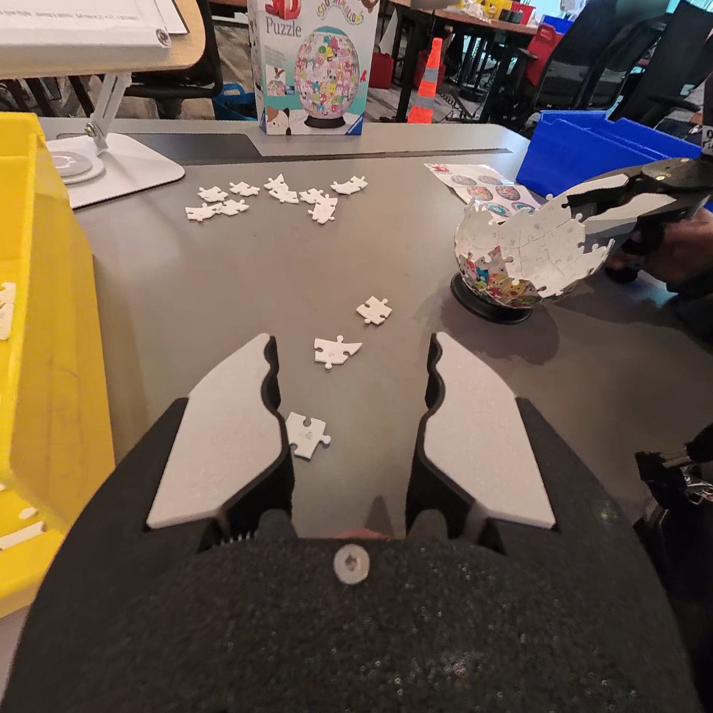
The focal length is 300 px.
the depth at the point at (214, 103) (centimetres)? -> 178.9
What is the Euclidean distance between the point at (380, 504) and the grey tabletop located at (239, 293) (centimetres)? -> 21.5
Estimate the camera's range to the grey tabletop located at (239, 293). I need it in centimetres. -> 27.8
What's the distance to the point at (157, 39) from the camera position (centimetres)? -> 28.3
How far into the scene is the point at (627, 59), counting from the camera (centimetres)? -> 242.4
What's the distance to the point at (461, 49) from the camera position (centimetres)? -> 417.6
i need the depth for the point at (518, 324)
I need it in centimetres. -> 30.8
